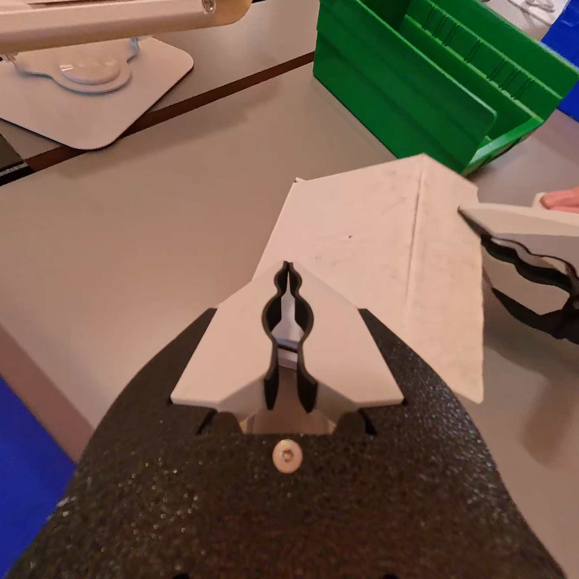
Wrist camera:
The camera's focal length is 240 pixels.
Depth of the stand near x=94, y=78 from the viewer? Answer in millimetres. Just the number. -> 288
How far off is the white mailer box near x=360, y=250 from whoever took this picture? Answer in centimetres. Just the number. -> 14.7
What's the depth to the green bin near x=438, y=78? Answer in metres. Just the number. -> 0.252
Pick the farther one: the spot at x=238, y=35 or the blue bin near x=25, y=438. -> spot at x=238, y=35
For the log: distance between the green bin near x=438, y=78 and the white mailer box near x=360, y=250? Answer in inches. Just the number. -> 9.8
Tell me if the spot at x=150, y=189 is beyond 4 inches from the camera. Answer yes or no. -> yes
